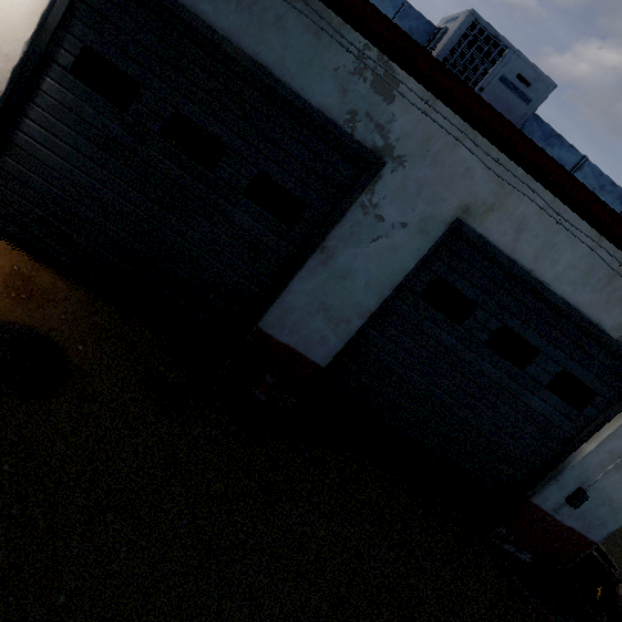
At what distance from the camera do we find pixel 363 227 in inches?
213

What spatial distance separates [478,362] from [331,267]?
2.38 meters

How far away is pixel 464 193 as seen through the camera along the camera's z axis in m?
5.34

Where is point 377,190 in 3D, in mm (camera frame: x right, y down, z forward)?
(714, -1321, 5242)

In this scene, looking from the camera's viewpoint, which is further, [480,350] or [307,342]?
[480,350]

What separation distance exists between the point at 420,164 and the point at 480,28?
6.19 ft

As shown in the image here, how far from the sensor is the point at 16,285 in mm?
4856

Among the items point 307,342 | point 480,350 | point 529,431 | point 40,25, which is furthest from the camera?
point 529,431

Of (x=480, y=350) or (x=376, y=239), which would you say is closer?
(x=376, y=239)

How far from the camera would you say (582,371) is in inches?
265

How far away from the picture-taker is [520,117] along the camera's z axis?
5.92 metres

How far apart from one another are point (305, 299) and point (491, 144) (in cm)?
260

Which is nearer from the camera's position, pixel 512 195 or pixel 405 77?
pixel 405 77

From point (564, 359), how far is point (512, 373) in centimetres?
66

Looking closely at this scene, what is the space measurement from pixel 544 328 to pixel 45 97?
250 inches

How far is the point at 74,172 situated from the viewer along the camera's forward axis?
16.5ft

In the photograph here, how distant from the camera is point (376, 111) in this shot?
4.86 m

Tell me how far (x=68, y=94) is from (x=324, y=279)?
11.1 feet

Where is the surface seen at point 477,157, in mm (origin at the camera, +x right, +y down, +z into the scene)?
(1741, -1644, 5150)

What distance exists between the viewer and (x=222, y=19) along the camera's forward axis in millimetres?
4340

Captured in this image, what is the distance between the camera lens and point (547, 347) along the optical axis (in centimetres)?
651

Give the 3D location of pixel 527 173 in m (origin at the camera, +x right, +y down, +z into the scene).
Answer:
(2.30, -1.49, 5.29)

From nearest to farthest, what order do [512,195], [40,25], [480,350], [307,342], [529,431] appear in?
[40,25], [512,195], [307,342], [480,350], [529,431]
